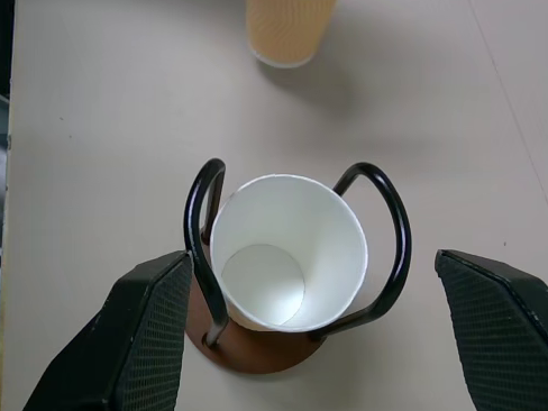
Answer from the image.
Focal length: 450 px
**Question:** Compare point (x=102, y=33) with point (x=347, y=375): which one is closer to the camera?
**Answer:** The closer one is point (x=347, y=375).

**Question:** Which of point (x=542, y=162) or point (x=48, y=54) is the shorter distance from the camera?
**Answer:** It looks like point (x=48, y=54) is nearer.

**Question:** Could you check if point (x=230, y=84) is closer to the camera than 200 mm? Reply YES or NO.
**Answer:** NO

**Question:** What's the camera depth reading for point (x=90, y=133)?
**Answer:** I'd say 301 mm.

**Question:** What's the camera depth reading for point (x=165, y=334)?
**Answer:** Point (x=165, y=334) sits about 82 mm away.

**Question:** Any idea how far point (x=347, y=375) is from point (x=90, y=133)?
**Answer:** They're about 232 mm apart.

